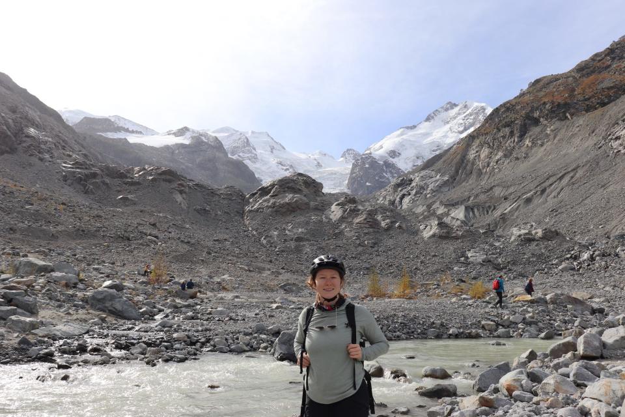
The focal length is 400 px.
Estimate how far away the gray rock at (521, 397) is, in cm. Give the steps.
Edge pixels: (511, 395), (533, 397)
True size: about 39.8 cm
Apparent size = sqrt((533 - 511)^2 + (397 - 395)^2) = 22 px
Distance = focal length * true size / apparent size = 400 * 39.8 / 22 = 723.6 cm
